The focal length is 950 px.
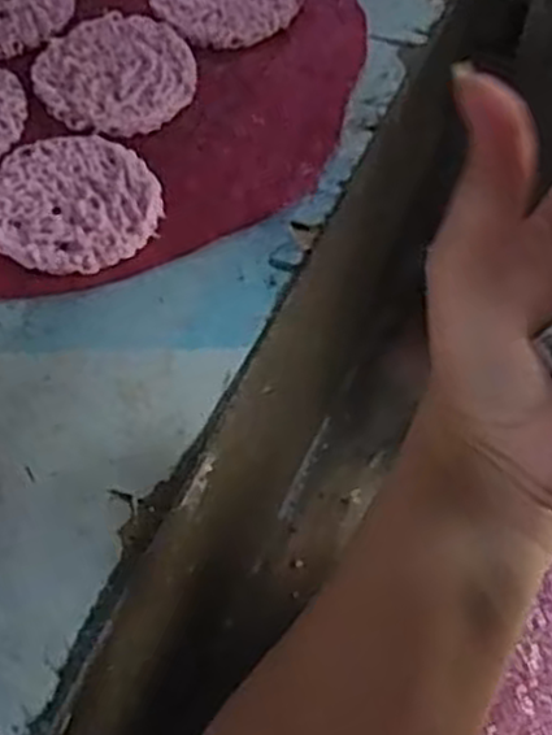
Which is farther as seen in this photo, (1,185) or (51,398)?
(1,185)

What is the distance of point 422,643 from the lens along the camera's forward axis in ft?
0.90

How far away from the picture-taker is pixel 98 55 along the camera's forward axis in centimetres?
47.9

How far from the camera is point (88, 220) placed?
419mm

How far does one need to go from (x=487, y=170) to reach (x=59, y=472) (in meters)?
0.19

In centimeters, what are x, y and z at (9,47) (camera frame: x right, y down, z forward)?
(-13.4, -16.1, 48.5)

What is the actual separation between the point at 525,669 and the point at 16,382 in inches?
8.88

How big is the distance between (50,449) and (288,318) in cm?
11.5

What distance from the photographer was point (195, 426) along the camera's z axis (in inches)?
14.62

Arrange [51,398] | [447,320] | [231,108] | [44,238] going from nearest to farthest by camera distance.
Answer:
[447,320]
[51,398]
[44,238]
[231,108]

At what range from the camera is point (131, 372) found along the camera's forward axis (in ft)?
1.26

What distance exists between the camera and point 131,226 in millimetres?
419

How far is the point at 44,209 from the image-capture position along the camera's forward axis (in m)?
0.42

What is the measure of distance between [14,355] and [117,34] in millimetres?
194

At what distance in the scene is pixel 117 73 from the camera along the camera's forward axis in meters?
0.47

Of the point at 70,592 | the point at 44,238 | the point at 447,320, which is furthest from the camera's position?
the point at 44,238

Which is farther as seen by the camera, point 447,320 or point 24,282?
point 24,282

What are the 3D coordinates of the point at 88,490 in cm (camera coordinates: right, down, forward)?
(-7.0, 4.6, 35.3)

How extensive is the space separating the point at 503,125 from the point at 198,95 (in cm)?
24.0

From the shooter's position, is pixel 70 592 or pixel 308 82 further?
pixel 308 82

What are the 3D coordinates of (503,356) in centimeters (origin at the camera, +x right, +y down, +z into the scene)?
(6.6, -0.3, 27.9)

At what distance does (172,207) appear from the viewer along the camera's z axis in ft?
1.42
